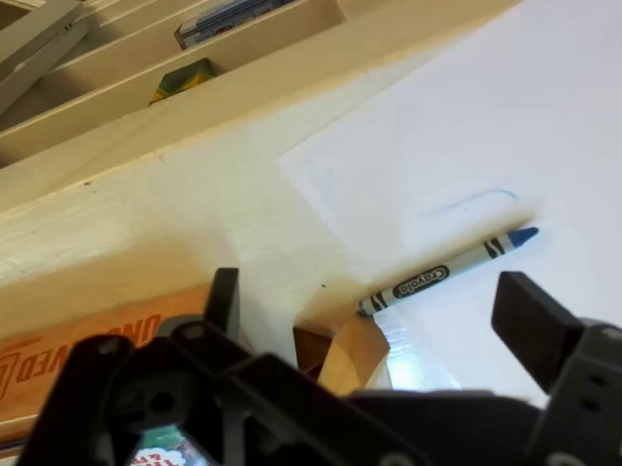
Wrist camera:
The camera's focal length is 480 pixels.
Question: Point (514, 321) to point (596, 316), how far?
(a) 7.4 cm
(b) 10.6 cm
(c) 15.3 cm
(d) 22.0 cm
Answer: c

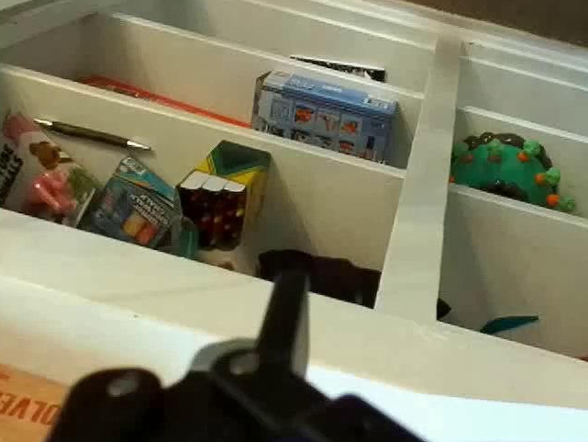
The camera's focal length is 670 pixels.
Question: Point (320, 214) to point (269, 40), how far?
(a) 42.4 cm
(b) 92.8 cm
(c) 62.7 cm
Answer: c

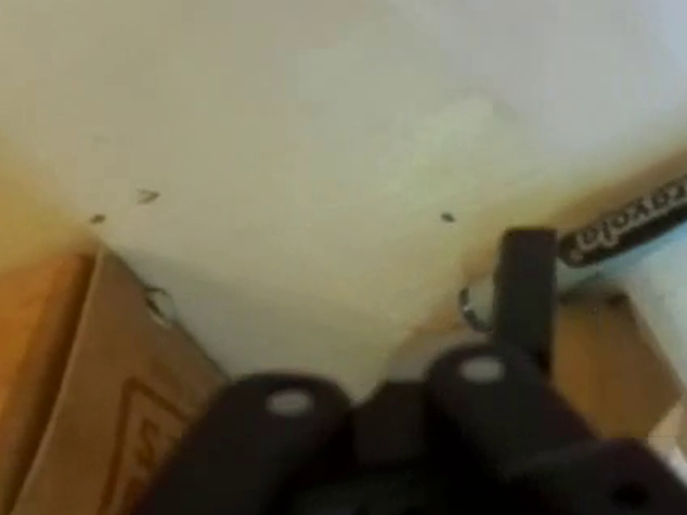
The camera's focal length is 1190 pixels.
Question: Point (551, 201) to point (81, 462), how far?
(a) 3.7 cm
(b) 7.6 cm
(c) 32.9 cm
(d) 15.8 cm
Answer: b

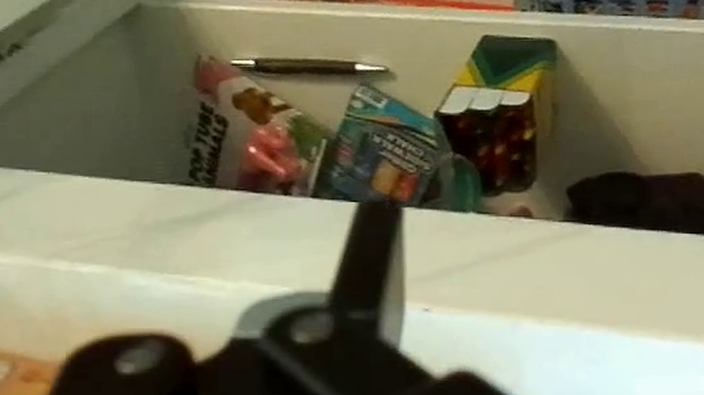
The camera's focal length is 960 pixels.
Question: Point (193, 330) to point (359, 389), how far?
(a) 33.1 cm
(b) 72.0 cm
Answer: a

